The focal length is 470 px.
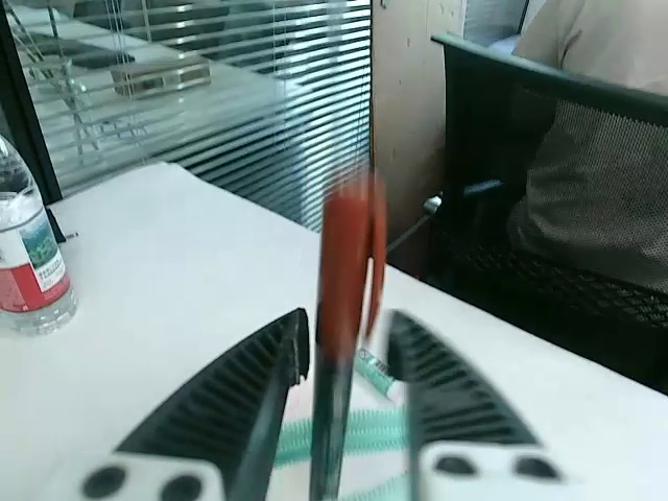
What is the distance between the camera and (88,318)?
18.91 inches

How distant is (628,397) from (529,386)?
86 millimetres

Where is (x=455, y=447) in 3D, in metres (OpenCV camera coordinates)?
(0.022, 0.036, 0.083)

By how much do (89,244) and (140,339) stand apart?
0.590ft

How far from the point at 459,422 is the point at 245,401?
0.139 ft

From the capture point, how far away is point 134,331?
1.545ft

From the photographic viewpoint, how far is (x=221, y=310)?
496mm

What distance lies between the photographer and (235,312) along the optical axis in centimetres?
49.4

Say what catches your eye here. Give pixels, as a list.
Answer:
- water bottle [26,266]

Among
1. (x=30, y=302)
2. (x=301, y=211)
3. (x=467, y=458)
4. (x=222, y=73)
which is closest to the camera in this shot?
(x=467, y=458)

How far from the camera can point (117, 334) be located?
0.467 m

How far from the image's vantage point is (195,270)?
54.4 centimetres

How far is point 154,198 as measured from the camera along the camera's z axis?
660 mm

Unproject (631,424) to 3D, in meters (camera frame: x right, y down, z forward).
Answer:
(0.257, 0.153, 0.400)

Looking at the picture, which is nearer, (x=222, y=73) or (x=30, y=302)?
(x=30, y=302)

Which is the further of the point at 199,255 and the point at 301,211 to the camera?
the point at 301,211

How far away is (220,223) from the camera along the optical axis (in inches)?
24.27

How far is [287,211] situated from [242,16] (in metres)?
0.442
